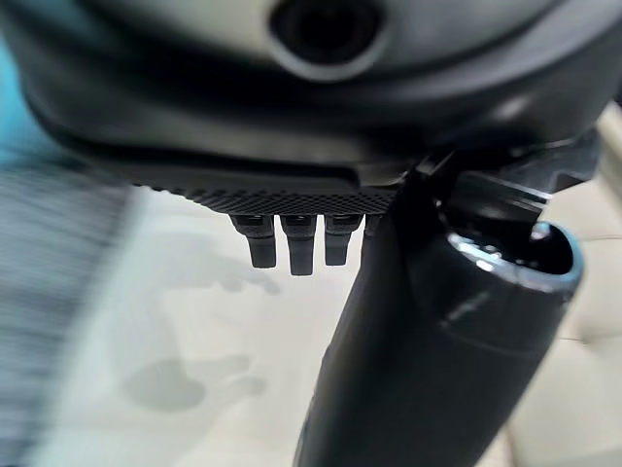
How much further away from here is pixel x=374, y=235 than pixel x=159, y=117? approx. 0.021m
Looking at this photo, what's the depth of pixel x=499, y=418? approx. 0.071m
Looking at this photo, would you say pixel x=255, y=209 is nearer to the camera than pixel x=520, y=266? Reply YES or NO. NO
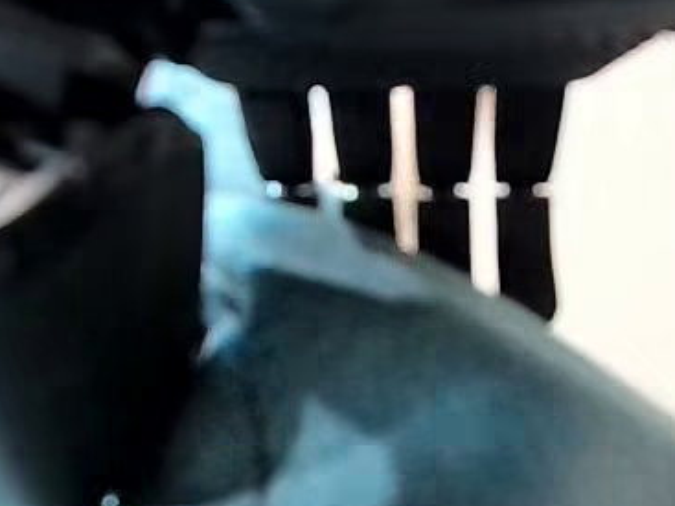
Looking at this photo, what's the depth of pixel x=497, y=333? approx. 0.091m
